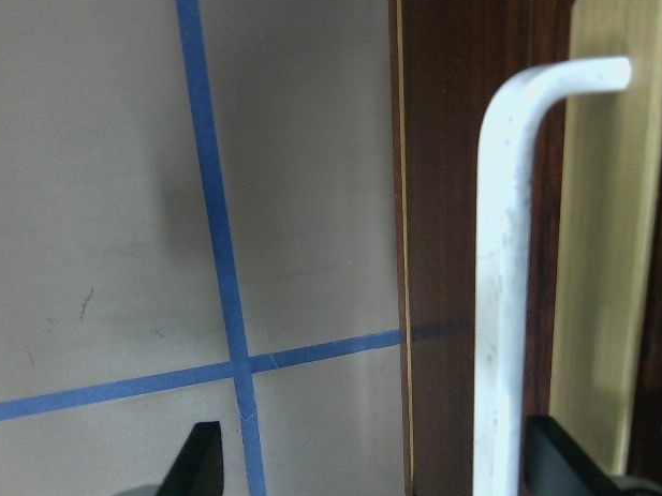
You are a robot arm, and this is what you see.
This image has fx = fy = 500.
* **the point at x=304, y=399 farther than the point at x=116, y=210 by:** 5 cm
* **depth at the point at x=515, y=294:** 12 cm
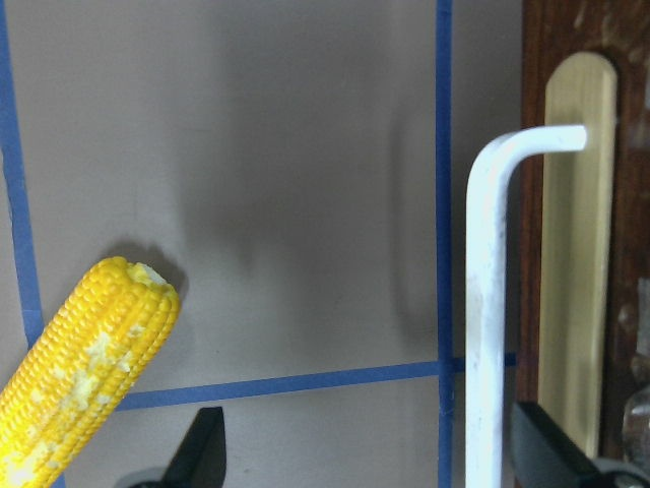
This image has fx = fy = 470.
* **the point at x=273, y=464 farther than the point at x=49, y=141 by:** 5 cm
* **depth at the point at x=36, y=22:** 24 cm
